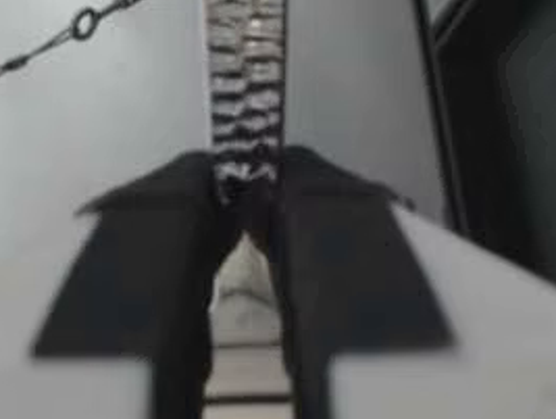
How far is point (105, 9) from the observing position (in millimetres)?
700

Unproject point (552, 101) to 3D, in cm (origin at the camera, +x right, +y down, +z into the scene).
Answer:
(12.6, -5.0, 60.9)

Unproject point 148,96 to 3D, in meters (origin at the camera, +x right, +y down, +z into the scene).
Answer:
(-0.067, -0.058, 0.684)

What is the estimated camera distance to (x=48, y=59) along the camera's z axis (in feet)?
2.228

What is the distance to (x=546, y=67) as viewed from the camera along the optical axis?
0.617 metres

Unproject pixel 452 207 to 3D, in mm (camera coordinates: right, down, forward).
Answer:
(87, -1, 665)

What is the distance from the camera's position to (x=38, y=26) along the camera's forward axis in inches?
27.10

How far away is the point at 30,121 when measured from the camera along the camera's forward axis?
2.163ft

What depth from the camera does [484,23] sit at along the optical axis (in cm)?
68.0

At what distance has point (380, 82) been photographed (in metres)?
0.722

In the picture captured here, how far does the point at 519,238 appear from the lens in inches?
24.55

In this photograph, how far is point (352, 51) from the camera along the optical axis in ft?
2.390
